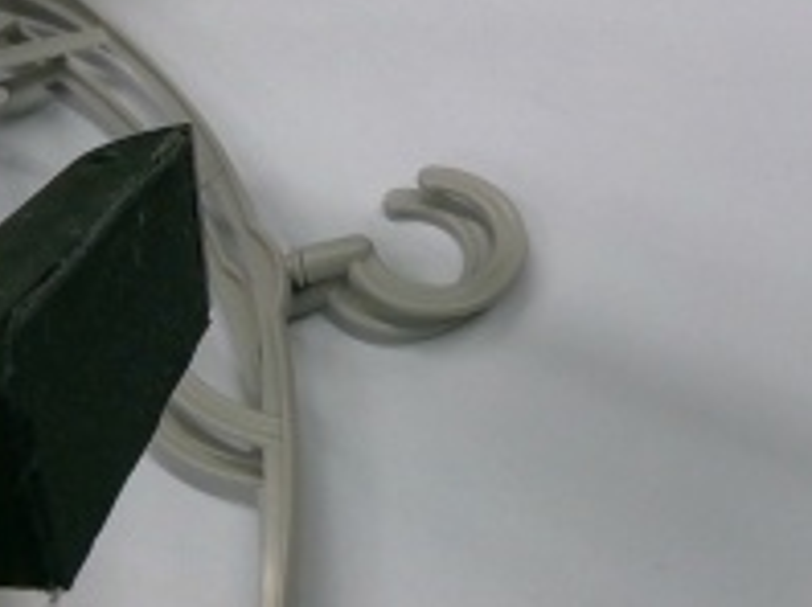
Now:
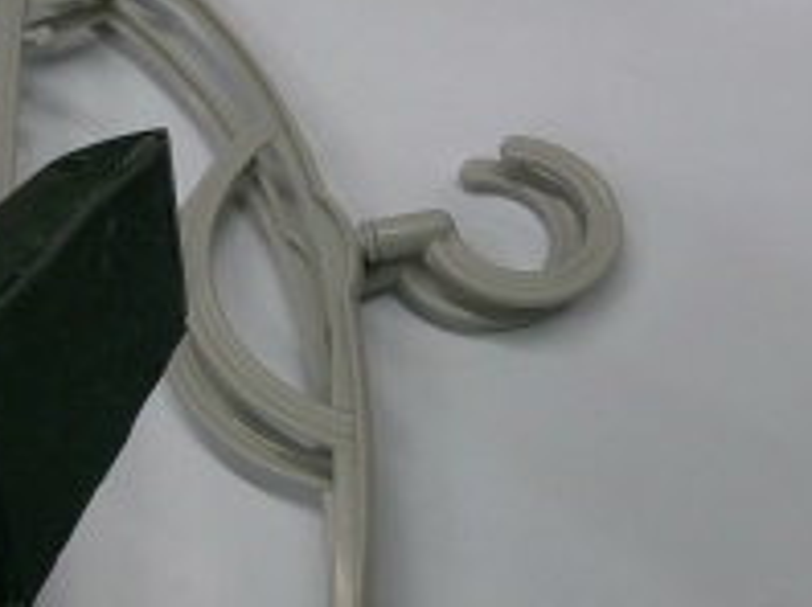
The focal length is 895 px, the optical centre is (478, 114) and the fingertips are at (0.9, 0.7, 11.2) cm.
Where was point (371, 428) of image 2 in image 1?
[297, 429]
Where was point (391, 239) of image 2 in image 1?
[316, 263]
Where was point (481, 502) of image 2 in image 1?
[399, 490]
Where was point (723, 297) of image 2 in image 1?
[620, 299]
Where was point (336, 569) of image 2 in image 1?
[265, 555]
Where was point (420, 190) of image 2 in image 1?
[345, 219]
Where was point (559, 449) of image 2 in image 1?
[471, 440]
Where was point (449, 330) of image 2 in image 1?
[371, 341]
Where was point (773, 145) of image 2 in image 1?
[667, 163]
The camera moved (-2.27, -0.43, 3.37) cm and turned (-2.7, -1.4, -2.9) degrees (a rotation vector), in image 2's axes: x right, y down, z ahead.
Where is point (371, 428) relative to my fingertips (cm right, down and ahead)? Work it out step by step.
Same point in image 1: (297, 429)
Lens distortion: small
Without the rotation = (297, 429) rotated by (2.7, 1.4, 2.9) degrees = (308, 372)
Disparity in x = 308 - 371 = -63 px
Pixels from centre = 308 - 478 = -170 px
Depth = (focal length · move right - pixels from centre · move ahead) / disparity = (895 · (-2.27) - (-170) · 3.37) / (-63) = (-2031.65 - (-572.9)) / (-63) = -1458.75 / (-63) = 23.2 cm
Right of the camera = (x - centre x) · depth / focal length = (371 - 478) · 23.2 / 895 = -2.8 cm
Down from the camera = (y - centre y) · depth / focal length = (428 - 114) · 23.2 / 895 = 8.1 cm
From the fingertips = (right, down, depth) - fingertips = (-2.8, 8.1, 23.2) - (0.9, 0.7, 11.2) = (-3.7, 7.4, 12.0) cm
Between the fingers? no
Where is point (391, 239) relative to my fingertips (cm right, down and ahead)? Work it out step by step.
Same point in image 1: (316, 263)
Lens distortion: small
Without the rotation = (316, 263) rotated by (2.7, 1.4, 2.9) degrees = (333, 212)
Disparity in x = 333 - 391 = -58 px
Pixels from centre = 333 - 478 = -145 px
Depth = (focal length · move right - pixels from centre · move ahead) / disparity = (895 · (-2.27) - (-145) · 3.37) / (-58) = (-2031.65 - (-488.65)) / (-58) = -1543 / (-58) = 26.6 cm
Right of the camera = (x - centre x) · depth / focal length = (391 - 478) · 26.6 / 895 = -2.6 cm
Down from the camera = (y - centre y) · depth / focal length = (239 - 114) · 26.6 / 895 = 3.7 cm
From the fingertips = (right, down, depth) - fingertips = (-2.6, 3.7, 26.6) - (0.9, 0.7, 11.2) = (-3.5, 3.0, 15.4) cm
Between the fingers? no
